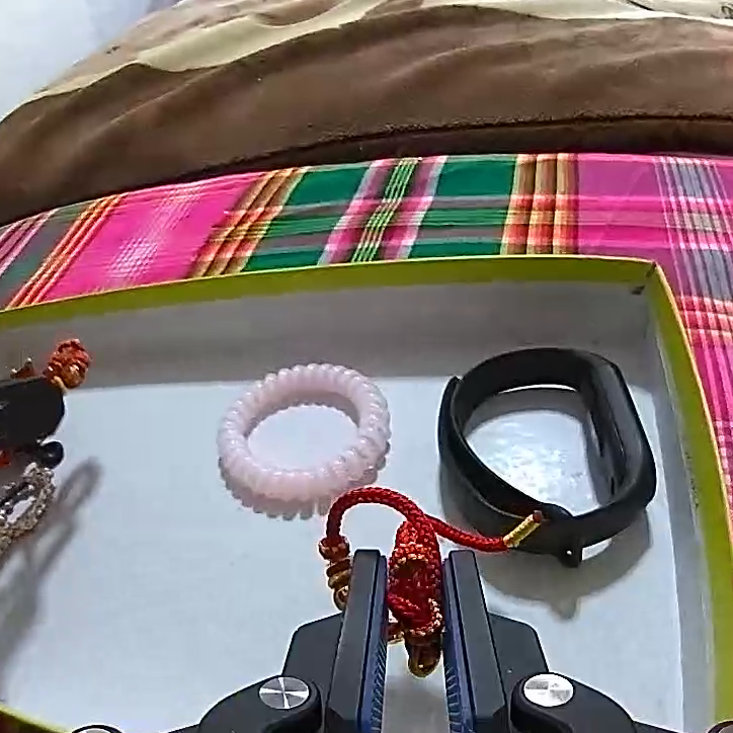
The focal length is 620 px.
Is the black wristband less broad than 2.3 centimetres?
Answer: no
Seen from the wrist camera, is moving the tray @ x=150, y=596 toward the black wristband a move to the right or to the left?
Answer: right
